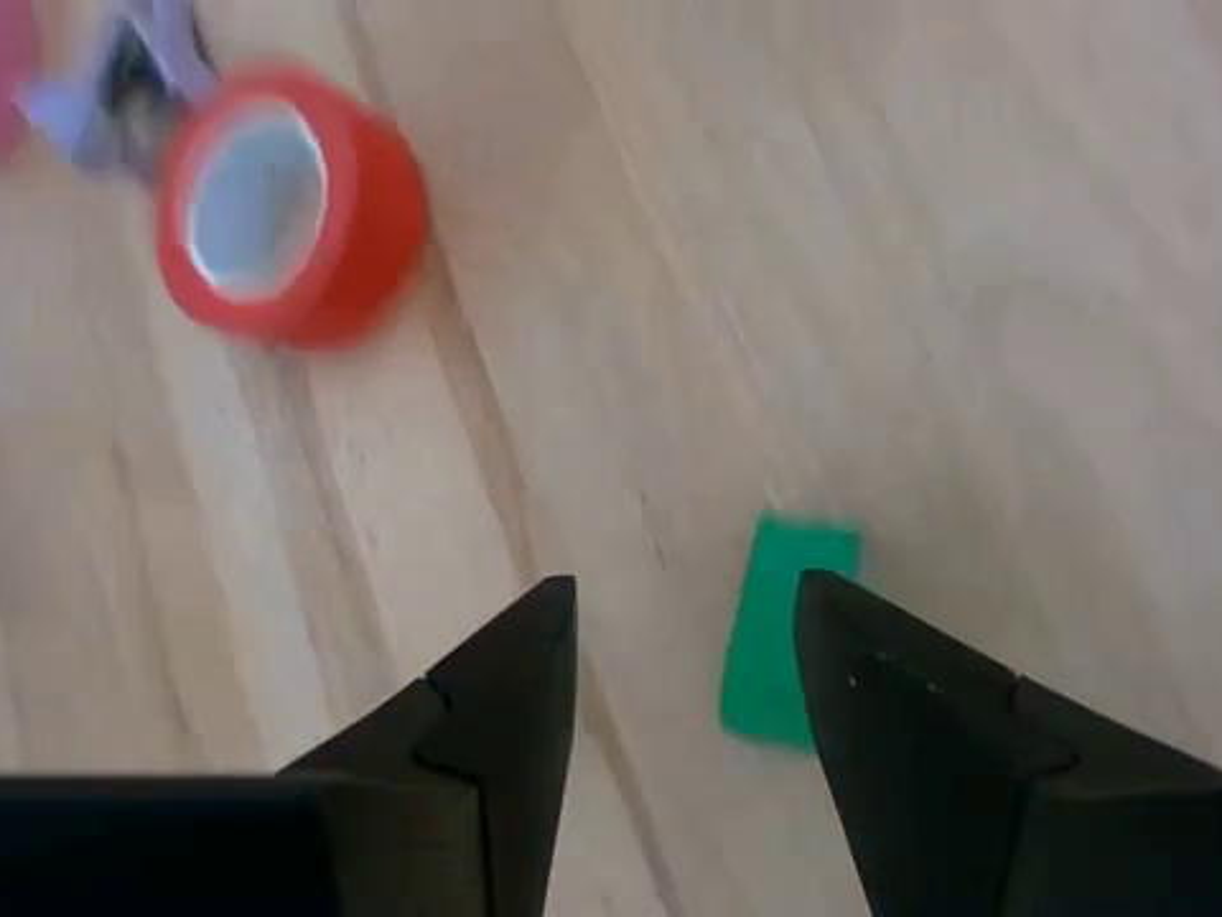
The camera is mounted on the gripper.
Taking the red tape roll near (291, 194) as the reference point, is the green block near (800, 546) to the right or to the left in the picture? Right.
In terms of width, is the red tape roll near (291, 194) smaller than 3.7 cm? No.
With respect to the picture, does the green block near (800, 546) head down or up to reach the red tape roll near (291, 194)? Up.
